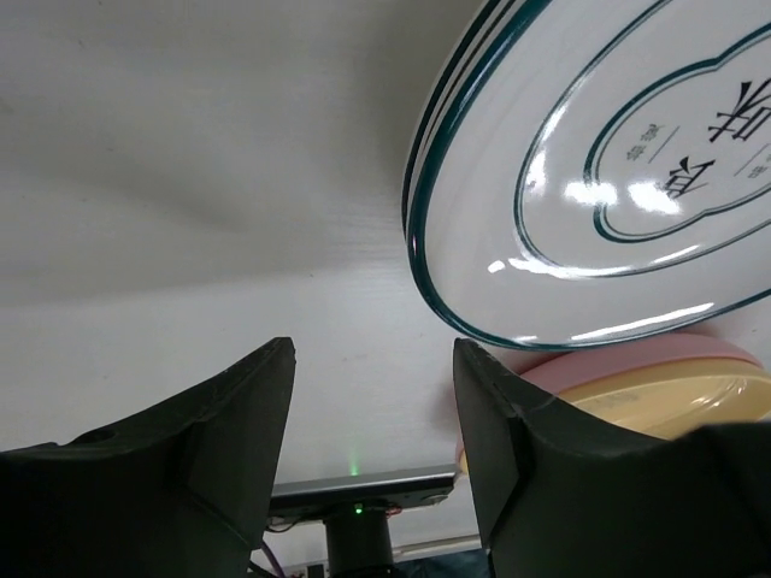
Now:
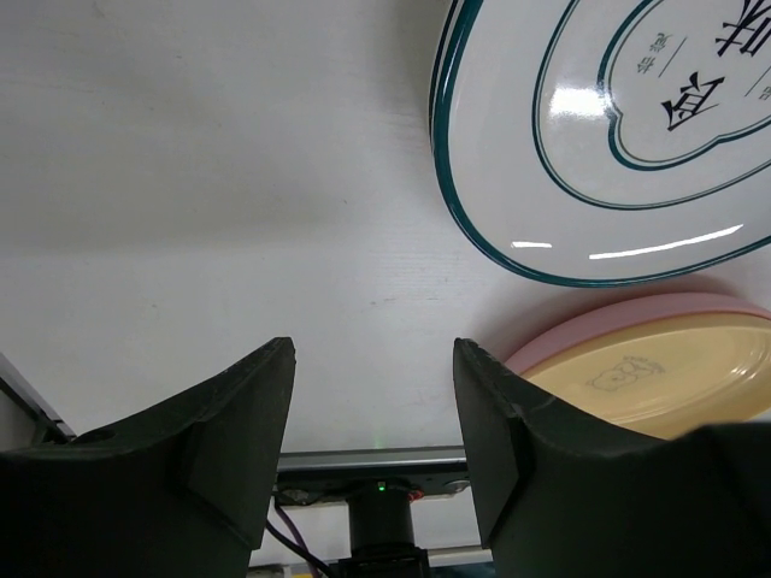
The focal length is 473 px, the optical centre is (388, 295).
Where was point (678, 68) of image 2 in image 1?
[669, 154]
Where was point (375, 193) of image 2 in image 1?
[343, 269]
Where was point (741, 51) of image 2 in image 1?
[733, 137]
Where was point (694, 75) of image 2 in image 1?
[684, 159]
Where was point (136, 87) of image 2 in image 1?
[61, 185]
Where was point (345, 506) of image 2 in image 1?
[322, 521]
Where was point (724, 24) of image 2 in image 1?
[718, 114]
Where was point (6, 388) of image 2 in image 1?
out of view
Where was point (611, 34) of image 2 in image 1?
[601, 127]
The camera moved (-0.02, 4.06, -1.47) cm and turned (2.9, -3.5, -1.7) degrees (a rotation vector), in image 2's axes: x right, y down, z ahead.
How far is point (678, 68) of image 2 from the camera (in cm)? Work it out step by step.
Same point in image 1: (669, 154)
Lens distortion: small
Corrected for the turn = (669, 154) rotated by (-2.9, 3.5, 1.7) degrees = (709, 184)
Parallax in y = 184 - 68 = 116 px
Pixels from centre = 184 - 295 = -111 px
Depth = (focal length × move down - pixels from centre × move ahead) / parallax = (473 × 4.06 - (-111) × (-1.47)) / 116 = (1920.38 - 163.17) / 116 = 1757.21 / 116 = 15.1 cm
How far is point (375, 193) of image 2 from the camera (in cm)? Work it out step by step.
Same point in image 1: (343, 269)
Lens distortion: small
Corrected for the turn = (343, 269) rotated by (-2.9, 3.5, 1.7) degrees = (373, 292)
Parallax in y = 292 - 193 = 99 px
Pixels from centre = 292 - 295 = -3 px
Depth = (focal length × move down - pixels from centre × move ahead) / parallax = (473 × 4.06 - (-3) × (-1.47)) / 99 = (1920.38 - 4.41) / 99 = 1915.97 / 99 = 19.4 cm
